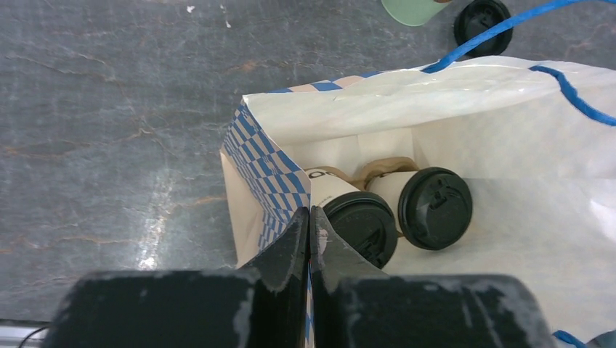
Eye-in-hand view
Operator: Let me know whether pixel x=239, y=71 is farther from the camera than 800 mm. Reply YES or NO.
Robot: NO
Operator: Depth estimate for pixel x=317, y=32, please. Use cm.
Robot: 43.4 cm
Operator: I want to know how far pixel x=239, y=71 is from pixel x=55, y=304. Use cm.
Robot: 33.0 cm
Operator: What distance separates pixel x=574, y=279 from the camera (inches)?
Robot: 9.6 in
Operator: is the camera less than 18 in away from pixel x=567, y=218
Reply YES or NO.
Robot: YES
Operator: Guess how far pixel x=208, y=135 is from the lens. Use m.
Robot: 0.383 m
